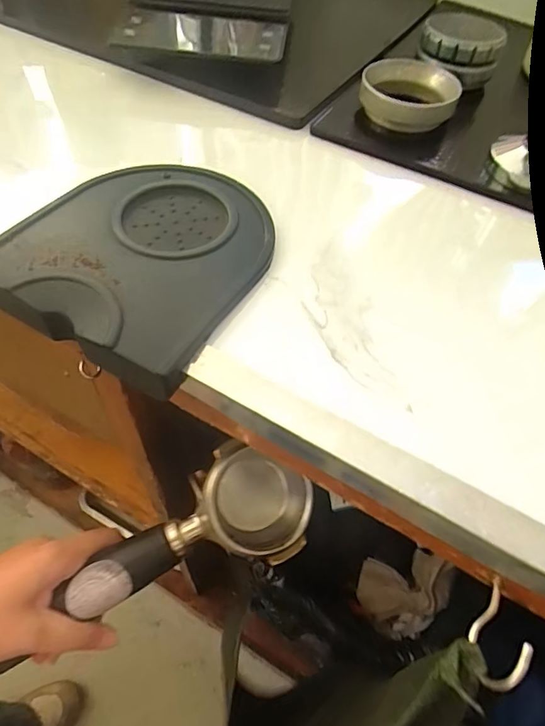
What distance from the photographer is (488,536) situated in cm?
17.8

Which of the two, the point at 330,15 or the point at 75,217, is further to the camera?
the point at 330,15

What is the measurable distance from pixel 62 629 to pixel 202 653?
70.4 centimetres

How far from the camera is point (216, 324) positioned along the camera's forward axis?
22.6cm

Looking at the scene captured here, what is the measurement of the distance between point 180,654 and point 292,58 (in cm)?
95.0

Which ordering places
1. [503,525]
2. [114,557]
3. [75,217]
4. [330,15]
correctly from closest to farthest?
[503,525], [75,217], [114,557], [330,15]

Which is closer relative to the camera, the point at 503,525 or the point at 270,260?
the point at 503,525

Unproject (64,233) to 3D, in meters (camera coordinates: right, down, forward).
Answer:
(-0.112, -0.070, 0.251)

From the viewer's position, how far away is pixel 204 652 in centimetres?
85.4

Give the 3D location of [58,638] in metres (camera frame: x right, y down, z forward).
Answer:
(-0.120, 0.154, 0.260)

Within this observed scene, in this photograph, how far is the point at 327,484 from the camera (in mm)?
223

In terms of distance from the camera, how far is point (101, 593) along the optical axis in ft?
0.90

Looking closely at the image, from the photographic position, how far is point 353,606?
0.45 m

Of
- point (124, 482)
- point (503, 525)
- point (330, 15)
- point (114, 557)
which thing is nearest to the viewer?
point (503, 525)

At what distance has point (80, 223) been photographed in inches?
10.06

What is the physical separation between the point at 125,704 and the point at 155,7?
3.281 feet

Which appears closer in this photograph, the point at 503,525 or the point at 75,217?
the point at 503,525

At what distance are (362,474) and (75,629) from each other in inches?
7.92

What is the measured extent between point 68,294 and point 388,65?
0.28 meters

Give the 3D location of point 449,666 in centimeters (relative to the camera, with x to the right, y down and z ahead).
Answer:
(7.1, 12.2, 18.7)

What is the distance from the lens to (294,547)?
0.29 m

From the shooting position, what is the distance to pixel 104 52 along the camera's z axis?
358 millimetres

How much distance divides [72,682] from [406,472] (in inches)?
34.82
